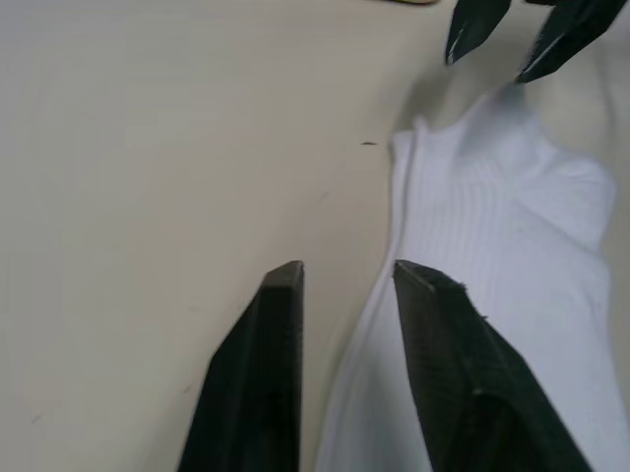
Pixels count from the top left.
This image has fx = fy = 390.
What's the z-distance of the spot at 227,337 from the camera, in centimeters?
7.0 centimeters.
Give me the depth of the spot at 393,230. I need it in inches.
7.1 inches.
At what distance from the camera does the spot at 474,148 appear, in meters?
0.214 meters.
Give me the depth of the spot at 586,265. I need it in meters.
0.166 meters.
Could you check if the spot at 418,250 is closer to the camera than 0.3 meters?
Yes.
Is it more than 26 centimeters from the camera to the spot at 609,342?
No.
